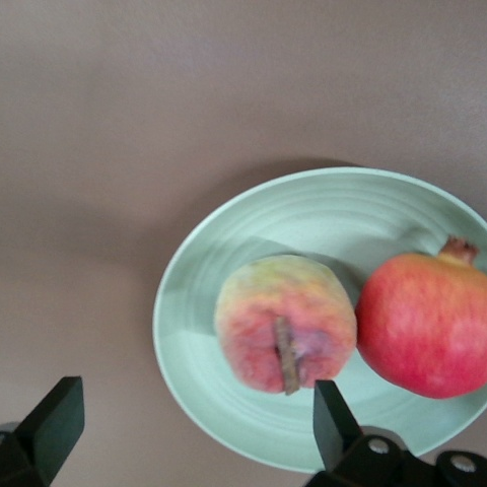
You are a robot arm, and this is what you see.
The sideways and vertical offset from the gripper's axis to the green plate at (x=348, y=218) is 3.3 inches right and 2.6 inches up.
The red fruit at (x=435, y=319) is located 4.9 inches from the end effector's fingertips.
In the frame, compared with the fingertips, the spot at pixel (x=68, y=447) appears lower.
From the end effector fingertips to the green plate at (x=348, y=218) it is 5.3 inches.
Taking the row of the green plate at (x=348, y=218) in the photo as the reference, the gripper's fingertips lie below it.
